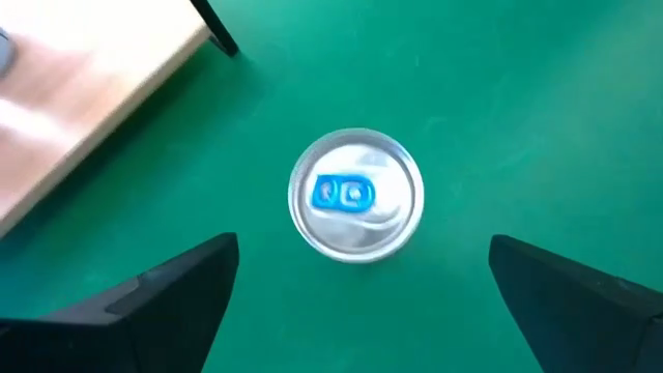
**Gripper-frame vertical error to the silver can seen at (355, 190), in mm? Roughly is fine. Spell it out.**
up eleven millimetres

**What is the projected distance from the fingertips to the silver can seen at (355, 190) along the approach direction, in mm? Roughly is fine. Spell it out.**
twenty-seven millimetres

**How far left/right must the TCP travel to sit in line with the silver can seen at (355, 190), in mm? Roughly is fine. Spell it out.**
left two millimetres

